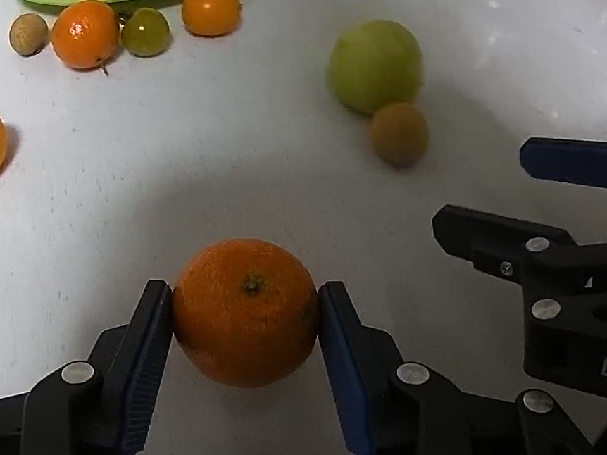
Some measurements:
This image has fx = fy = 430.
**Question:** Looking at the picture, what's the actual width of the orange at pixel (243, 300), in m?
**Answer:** 0.037 m

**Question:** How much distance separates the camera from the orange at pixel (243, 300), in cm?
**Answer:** 10.3 cm

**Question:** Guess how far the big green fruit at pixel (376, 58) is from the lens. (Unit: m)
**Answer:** 0.193 m

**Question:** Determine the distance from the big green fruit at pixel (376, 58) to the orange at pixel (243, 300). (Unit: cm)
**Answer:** 14.0 cm

